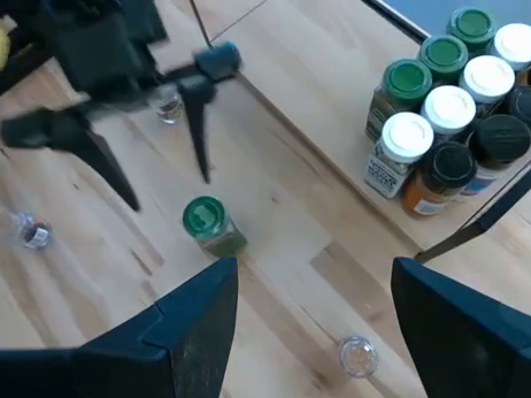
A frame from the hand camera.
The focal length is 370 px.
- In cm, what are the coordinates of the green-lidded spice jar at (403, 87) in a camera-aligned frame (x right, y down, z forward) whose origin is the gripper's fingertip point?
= [10.3, -13.1, 23.6]
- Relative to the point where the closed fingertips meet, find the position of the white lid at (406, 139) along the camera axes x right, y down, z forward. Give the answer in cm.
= [10.0, -8.0, 22.0]
